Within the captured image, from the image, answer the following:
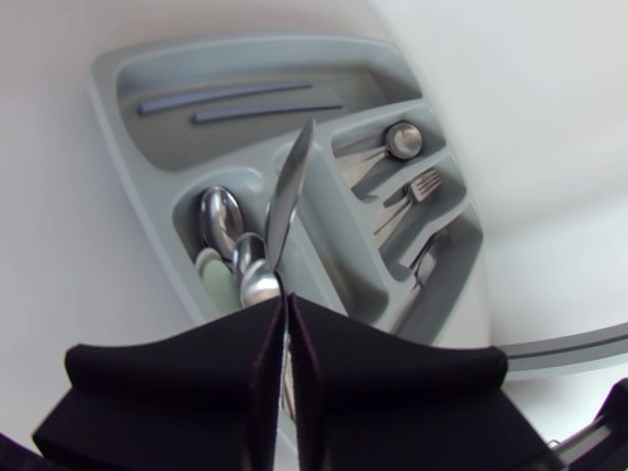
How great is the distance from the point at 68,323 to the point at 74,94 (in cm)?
13.2

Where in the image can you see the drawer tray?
[125, 113]

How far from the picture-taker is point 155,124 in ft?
0.549

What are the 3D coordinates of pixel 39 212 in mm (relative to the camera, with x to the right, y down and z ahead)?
(-138, -10, 113)

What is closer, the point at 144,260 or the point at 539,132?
the point at 144,260

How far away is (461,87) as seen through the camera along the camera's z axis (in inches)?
20.45

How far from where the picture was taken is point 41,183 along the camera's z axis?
11.5 centimetres

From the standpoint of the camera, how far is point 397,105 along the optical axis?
0.281m

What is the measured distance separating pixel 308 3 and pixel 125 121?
32.5 centimetres

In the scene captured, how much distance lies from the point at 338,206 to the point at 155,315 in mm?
132

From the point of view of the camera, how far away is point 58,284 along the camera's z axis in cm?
11.5

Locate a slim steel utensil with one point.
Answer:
[293, 195]

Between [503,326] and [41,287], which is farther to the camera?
[503,326]

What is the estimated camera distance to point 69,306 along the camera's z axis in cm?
11.7

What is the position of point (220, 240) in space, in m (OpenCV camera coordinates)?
(-0.050, 0.003, 0.162)

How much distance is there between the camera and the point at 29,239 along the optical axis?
0.351 feet

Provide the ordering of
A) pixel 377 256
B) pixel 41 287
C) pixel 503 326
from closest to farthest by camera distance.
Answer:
pixel 41 287 → pixel 377 256 → pixel 503 326

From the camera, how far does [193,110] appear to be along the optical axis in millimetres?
188

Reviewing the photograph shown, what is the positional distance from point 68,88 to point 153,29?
0.087 meters
